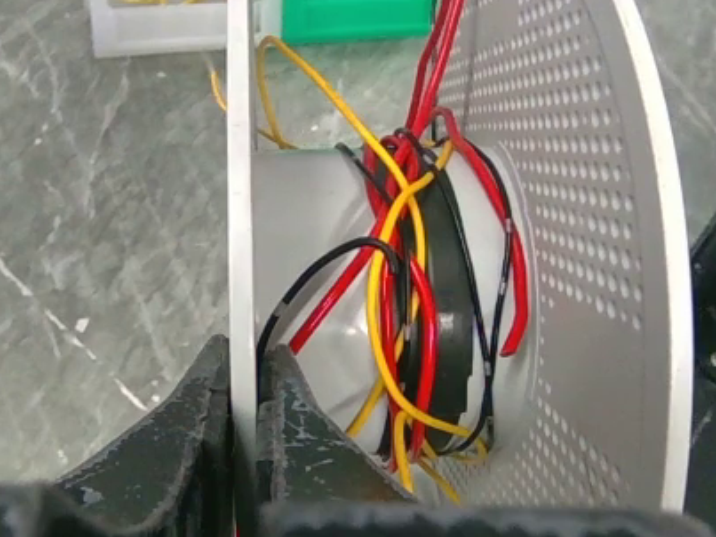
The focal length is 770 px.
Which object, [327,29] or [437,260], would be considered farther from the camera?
[327,29]

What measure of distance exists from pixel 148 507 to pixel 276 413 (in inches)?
1.33

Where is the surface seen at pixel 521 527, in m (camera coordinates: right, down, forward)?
(0.007, 0.011, 0.034)

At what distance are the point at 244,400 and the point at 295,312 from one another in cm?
5.6

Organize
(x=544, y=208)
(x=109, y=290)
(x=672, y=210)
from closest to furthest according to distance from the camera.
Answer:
(x=672, y=210) < (x=544, y=208) < (x=109, y=290)

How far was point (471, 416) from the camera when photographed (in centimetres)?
16.8

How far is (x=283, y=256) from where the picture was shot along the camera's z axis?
0.162m

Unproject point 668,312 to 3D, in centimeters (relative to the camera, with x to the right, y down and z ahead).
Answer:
(4.6, 0.6, 11.8)

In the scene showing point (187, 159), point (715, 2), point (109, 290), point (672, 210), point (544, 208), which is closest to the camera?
point (672, 210)

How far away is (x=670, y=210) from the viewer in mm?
119

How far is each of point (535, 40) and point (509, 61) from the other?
0.013 m

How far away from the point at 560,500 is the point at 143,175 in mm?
382

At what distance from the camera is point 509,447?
169 mm

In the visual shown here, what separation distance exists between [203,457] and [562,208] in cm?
9.3

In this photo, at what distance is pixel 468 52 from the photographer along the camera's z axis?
20.1 centimetres

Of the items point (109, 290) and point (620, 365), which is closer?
point (620, 365)

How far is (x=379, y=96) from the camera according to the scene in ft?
1.791

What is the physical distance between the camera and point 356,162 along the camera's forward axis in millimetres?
169

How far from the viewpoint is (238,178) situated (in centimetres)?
10.6

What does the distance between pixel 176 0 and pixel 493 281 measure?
43.1cm

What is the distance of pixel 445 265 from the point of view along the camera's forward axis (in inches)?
6.52

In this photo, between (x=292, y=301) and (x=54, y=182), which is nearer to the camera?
(x=292, y=301)

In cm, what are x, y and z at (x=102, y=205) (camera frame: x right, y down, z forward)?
(-15.7, -3.9, 45.8)
